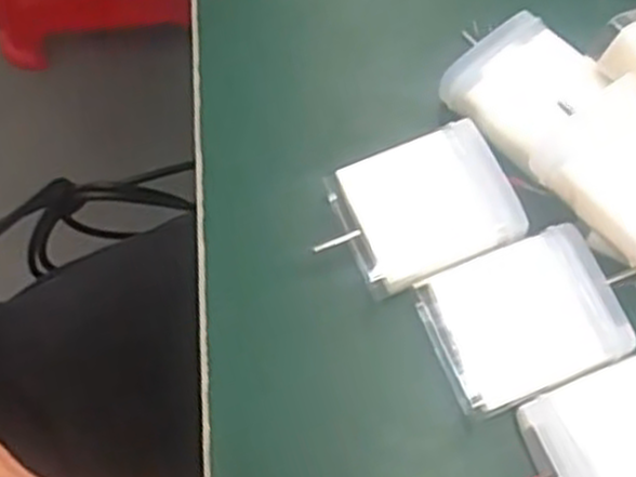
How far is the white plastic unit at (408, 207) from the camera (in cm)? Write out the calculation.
Endpoints: (313, 251), (502, 168)
True size: about 6.3 cm
Size in the image = sqrt((502 - 313)^2 + (251 - 168)^2) = 206 px
Focal length: about 860 px
Distance from the camera = focal length * true size / size in the image = 860 * 6.3 / 206 = 26.3 cm
